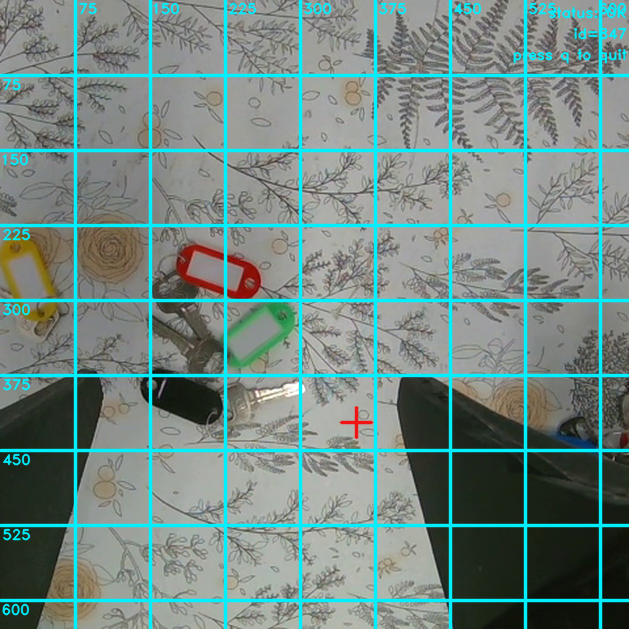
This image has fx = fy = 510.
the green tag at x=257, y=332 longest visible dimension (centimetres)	4.3
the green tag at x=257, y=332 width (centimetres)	2.4
